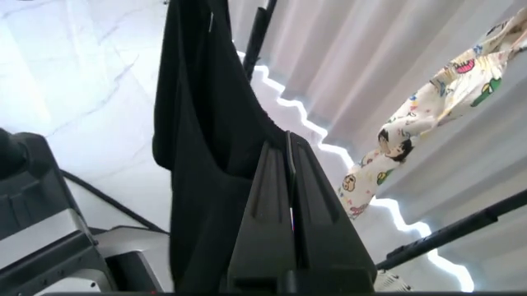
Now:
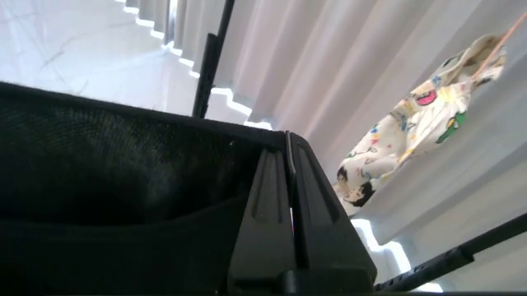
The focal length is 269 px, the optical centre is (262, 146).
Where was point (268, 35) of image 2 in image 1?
[308, 13]
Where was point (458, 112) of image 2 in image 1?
[493, 78]
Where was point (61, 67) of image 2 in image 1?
[114, 41]
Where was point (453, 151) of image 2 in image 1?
[492, 132]
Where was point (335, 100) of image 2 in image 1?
[372, 79]
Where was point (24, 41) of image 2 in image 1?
[83, 17]
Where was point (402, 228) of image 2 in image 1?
[431, 208]
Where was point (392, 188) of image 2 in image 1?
[424, 169]
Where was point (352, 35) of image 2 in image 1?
[395, 12]
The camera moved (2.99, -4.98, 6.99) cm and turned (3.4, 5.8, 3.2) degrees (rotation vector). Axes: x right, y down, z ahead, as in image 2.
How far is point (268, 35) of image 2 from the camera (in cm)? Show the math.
Same point in image 1: (308, 13)
Lens distortion: small
Without the rotation = (308, 13) rotated by (-3.4, -5.8, -3.2) degrees = (273, 32)
Disparity in x = 273 − 268 = 5 px, too small to triangulate
Depth ≈ 132.4 cm
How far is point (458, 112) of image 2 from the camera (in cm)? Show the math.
Same point in image 1: (493, 78)
Lens distortion: small
Without the rotation = (493, 78) rotated by (-3.4, -5.8, -3.2) degrees = (443, 88)
Disparity in y = 88 − 112 = -24 px
Pixels from centre = 88 − 146 = -58 px
Depth = (focal length × move down − pixels from centre × move ahead) / disparity = (269 × (-4.98) − (-58) × 6.99) / (-24) = (-1339.62 − (-405.42)) / (-24) = -934.2 / (-24) = 38.9 cm
